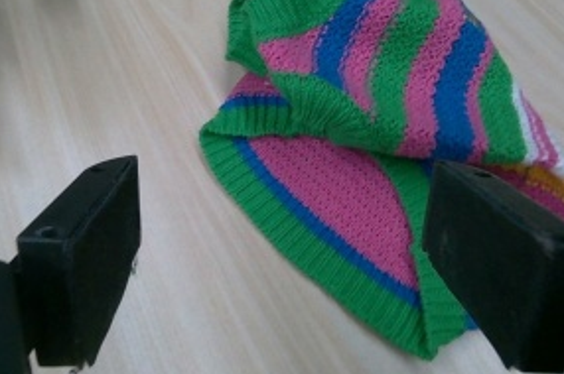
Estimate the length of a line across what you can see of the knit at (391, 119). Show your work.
True size ≈ 13.7 cm
Edges: (270, 239), (484, 29)
Apparent size = sqrt((484 - 270)^2 + (239 - 29)^2) = 300 px
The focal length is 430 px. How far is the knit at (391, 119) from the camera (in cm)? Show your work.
Distance = focal length * true size / apparent size = 430 * 13.7 / 300 = 19.6 cm
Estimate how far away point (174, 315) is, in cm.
19.6
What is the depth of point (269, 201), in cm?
20.7
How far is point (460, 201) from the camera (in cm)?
8.5
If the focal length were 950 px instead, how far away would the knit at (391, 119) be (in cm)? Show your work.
Distance = focal length * true size / apparent size = 950 * 13.7 / 300 = 43.4 cm
